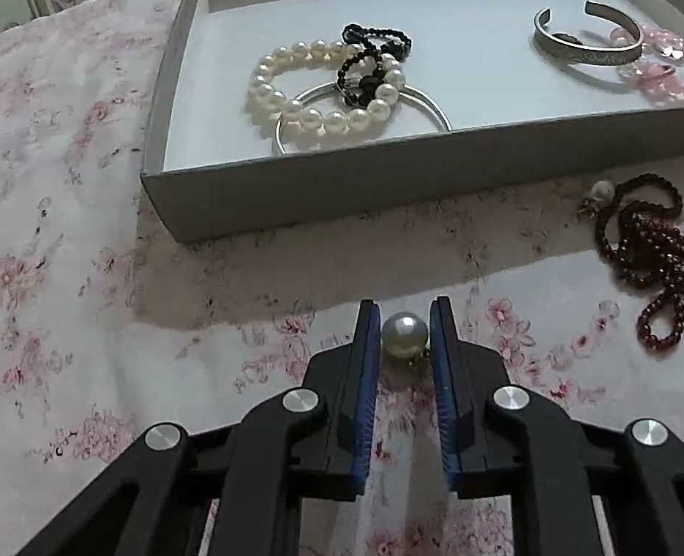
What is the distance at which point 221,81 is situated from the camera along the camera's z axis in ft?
0.656

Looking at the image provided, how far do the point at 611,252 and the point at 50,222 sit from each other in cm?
22.0

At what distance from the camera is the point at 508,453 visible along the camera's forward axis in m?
0.069

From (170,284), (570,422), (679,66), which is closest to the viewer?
(570,422)

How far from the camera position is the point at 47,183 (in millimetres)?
174

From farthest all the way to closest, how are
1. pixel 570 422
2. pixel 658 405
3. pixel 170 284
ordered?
pixel 170 284 → pixel 658 405 → pixel 570 422

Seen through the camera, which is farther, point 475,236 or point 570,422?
point 475,236

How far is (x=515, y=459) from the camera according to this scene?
68 millimetres

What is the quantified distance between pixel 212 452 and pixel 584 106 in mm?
207

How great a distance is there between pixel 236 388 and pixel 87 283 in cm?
7.1

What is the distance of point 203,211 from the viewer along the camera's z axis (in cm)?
13.9

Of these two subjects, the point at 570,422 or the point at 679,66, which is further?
the point at 679,66

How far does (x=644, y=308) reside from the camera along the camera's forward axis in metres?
0.127

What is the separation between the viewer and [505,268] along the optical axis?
5.57 inches

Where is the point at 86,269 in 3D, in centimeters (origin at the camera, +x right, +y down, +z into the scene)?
(-9.6, 0.1, 15.0)

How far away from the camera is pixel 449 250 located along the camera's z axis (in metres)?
0.147

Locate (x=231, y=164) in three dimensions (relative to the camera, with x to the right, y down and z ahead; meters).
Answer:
(-0.032, -0.031, 0.125)

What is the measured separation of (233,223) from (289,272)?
0.082 feet

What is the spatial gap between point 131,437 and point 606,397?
0.462 feet

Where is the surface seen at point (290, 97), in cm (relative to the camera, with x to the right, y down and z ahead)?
(-2.5, -8.0, 19.0)

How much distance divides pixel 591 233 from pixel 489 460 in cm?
11.2

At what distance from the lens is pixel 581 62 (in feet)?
0.653

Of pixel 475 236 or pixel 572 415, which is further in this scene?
pixel 475 236
